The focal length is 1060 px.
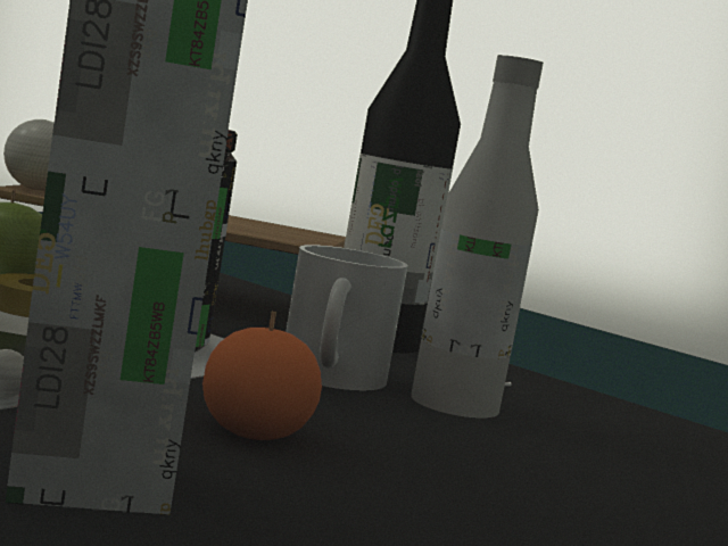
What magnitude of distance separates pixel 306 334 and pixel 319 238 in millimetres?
220

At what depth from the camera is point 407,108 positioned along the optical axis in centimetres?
81.6

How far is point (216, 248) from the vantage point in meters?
0.712

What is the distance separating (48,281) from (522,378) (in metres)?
0.494

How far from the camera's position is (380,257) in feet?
2.462

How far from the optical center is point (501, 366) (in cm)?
69.1

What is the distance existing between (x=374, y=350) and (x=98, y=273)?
311 millimetres

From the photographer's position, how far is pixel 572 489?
575 millimetres

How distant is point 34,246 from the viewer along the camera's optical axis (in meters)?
0.801

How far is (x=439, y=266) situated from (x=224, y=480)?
9.80 inches

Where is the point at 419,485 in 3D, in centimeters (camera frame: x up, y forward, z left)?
(-10.7, 53.7, -2.8)

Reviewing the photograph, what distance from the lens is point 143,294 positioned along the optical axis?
1.385 feet

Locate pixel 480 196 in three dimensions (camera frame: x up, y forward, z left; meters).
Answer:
(0.048, 0.669, -0.073)

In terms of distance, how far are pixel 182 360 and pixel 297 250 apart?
1.353 ft

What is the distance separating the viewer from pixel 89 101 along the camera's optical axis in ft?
1.326

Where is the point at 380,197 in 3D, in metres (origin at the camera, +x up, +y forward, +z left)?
(0.059, 0.826, -0.013)

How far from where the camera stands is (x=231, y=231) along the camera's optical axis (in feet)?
2.787

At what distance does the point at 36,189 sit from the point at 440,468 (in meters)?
0.487
